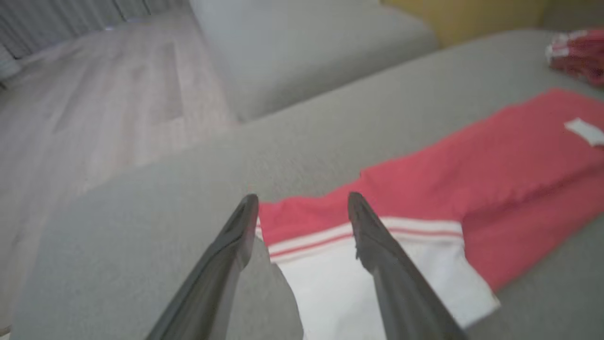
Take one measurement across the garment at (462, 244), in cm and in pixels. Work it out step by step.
Physical size ≈ 14.7 cm
Opposite edges: (424, 149), (489, 313)
Size in the image = sqrt((489 - 424)^2 + (313 - 149)^2) = 176 px
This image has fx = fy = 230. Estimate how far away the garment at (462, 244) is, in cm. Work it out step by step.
Distance from the camera = focal length * physical size / size in the image = 230 * 14.7 / 176 = 19.2 cm
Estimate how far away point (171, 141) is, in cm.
98.2
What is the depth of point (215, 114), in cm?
107.7
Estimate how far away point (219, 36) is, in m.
0.793
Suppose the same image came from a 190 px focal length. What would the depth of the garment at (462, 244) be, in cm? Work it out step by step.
Distance from the camera = focal length * physical size / size in the image = 190 * 14.7 / 176 = 15.9 cm
